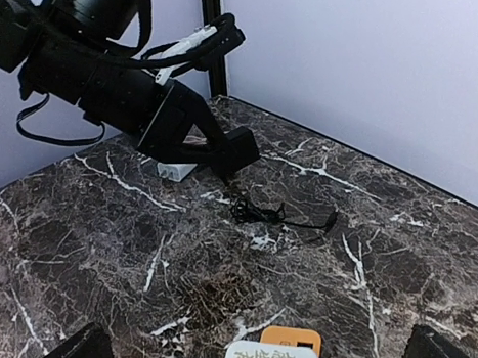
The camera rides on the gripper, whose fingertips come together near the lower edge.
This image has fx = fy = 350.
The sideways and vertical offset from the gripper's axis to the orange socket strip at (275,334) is 1.3 centimetres to the right and 14.6 centimetres down.
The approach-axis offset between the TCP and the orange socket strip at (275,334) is 11.9 centimetres.
